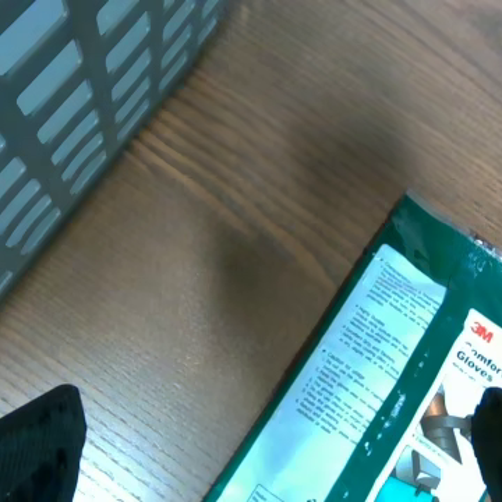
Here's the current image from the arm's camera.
Determine how far the end effector tips are from the green glove pack located at x=445, y=325. Tell me briefly.
Something like 0.213 m.
